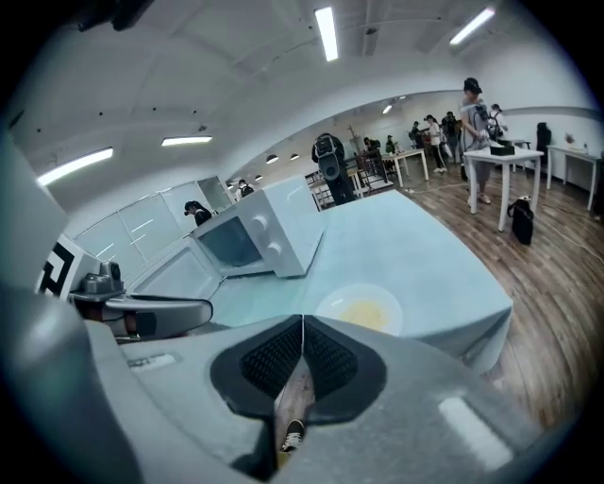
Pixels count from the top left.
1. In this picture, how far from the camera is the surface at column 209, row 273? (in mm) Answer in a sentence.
The z-distance from the camera to the surface at column 209, row 273 is 507 mm.
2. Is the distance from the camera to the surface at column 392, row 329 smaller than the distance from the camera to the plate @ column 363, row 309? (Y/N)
Y
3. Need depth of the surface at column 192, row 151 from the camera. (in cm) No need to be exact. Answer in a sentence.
Seen from the camera, the surface at column 192, row 151 lies at a depth of 289 cm.
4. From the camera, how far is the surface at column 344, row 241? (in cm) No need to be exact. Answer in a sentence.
The surface at column 344, row 241 sits 47 cm from the camera.
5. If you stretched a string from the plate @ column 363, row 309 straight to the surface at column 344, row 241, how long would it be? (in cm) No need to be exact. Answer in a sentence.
The plate @ column 363, row 309 and the surface at column 344, row 241 are 27 cm apart.
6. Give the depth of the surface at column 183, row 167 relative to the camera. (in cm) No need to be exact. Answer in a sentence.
In this image, the depth of the surface at column 183, row 167 is roughly 270 cm.
